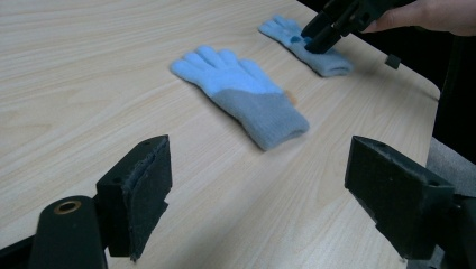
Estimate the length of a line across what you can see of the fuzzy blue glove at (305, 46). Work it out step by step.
Real size ≈ 13.1 cm
Opposite edges: (269, 20), (344, 74)
Size in pixels = √((344 − 269)² + (74 − 20)²) = 92 px
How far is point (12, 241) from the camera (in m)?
0.113
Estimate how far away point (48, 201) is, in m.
0.130
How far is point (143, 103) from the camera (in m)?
0.191
